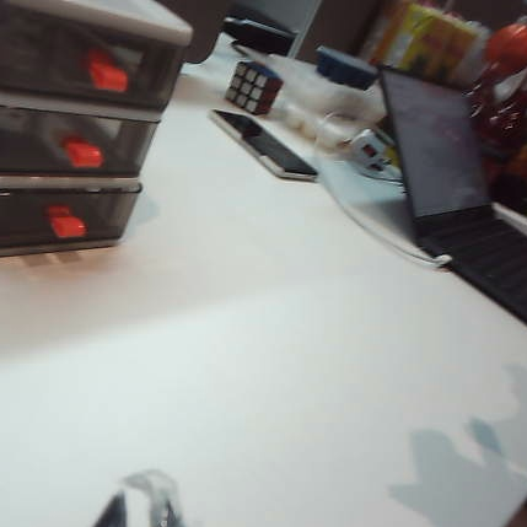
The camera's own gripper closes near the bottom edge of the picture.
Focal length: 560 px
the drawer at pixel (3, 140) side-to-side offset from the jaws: left by 4.0 inches
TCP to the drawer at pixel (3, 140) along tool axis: 9.9 inches
